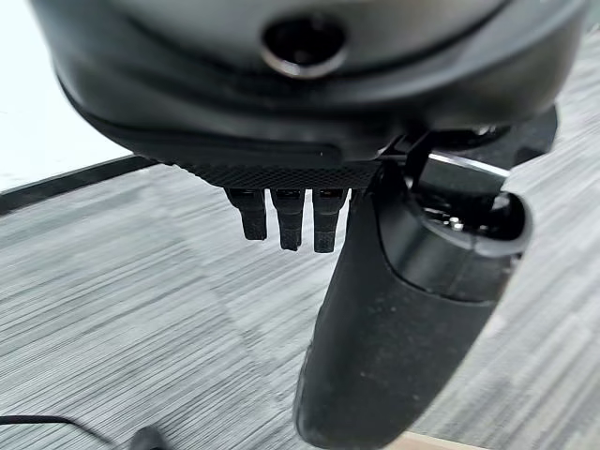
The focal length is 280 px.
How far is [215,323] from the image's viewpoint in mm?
562

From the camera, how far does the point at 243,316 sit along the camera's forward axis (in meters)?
0.58

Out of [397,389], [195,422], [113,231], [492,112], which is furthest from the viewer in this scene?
[113,231]

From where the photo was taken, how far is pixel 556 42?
0.04 m

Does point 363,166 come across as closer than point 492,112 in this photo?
No

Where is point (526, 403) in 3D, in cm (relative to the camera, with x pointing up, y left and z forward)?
(-36.3, -46.5, 61.7)

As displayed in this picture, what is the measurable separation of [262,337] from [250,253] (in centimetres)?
18.2

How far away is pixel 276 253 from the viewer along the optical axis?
649mm

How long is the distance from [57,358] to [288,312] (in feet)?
1.34

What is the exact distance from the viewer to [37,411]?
0.46 meters

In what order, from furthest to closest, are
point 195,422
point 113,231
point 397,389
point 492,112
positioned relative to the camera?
point 113,231
point 195,422
point 397,389
point 492,112

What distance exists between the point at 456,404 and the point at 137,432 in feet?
1.95

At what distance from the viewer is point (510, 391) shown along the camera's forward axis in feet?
2.04

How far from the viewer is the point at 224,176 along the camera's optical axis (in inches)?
3.26

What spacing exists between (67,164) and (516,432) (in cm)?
107.9

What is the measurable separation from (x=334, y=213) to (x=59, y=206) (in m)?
0.70

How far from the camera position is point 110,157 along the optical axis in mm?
629

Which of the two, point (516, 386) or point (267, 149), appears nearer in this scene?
point (267, 149)

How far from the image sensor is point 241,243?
64.2 cm

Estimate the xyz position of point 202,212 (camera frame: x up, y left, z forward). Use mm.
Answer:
(56, 255, 654)

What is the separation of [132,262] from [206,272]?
145 mm

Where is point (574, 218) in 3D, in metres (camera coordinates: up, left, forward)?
(0.058, -0.847, 0.919)

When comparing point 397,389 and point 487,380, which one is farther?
point 487,380
